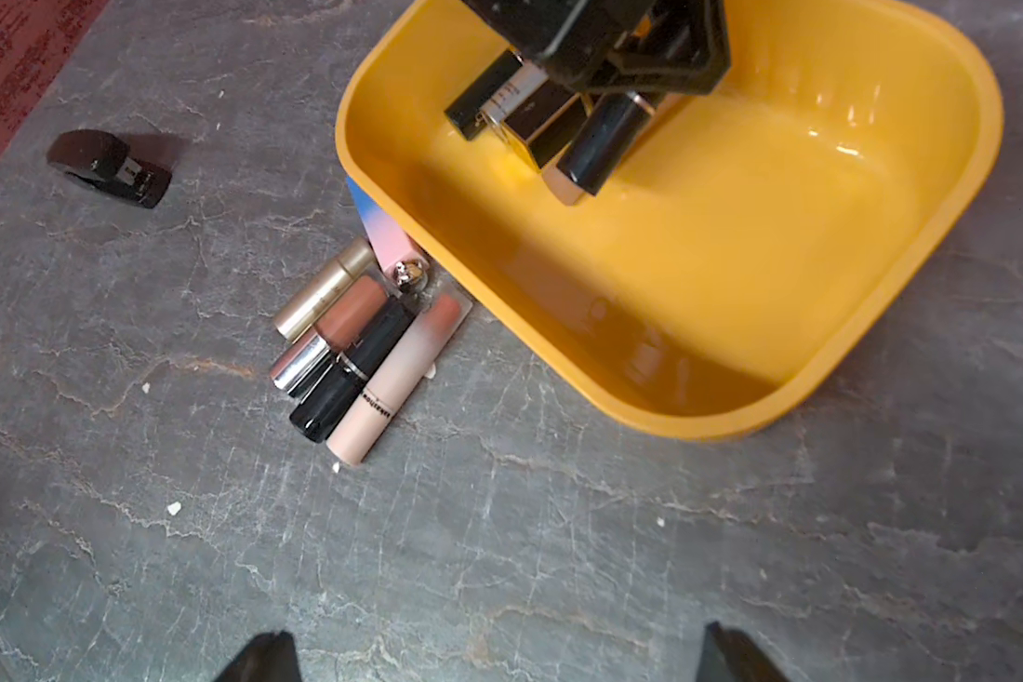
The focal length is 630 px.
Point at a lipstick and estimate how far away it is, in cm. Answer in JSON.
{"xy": [350, 370], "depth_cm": 30.8}
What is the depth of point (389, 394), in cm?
29.4
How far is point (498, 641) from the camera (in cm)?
25.1
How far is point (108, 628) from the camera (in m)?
0.326
